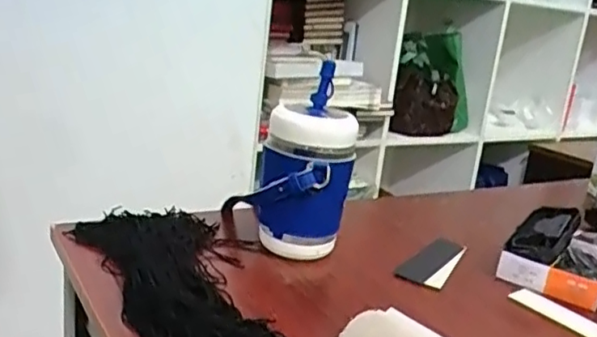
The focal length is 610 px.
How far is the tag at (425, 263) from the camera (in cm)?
64.6
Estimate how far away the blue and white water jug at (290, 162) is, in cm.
60.5
